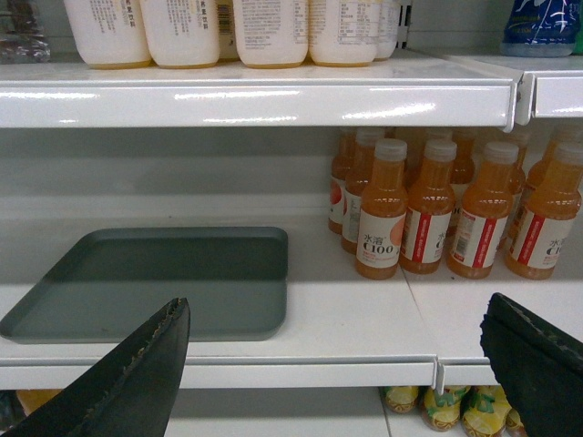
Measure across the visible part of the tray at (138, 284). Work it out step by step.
Physical size ~ 34.9 cm
Endpoints: (35, 286), (285, 283)
Apparent size = sqrt((285 - 35)**2 + (286 - 283)**2) = 250 px
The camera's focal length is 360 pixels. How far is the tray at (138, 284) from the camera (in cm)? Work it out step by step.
Depth = focal length * physical size / apparent size = 360 * 34.9 / 250 = 50.3 cm
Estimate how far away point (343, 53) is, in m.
0.308
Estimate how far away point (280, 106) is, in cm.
26.1
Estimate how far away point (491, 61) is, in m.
0.356
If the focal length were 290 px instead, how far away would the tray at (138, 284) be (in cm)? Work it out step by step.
Depth = focal length * physical size / apparent size = 290 * 34.9 / 250 = 40.5 cm
